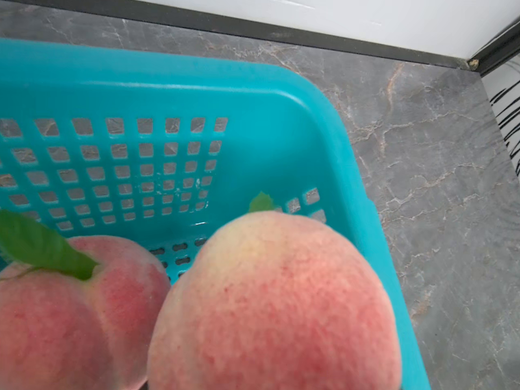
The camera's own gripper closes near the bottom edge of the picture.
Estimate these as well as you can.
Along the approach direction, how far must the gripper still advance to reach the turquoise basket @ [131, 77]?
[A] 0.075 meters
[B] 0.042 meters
[B]
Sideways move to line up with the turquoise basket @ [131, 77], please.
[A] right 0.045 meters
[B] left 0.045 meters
[B]
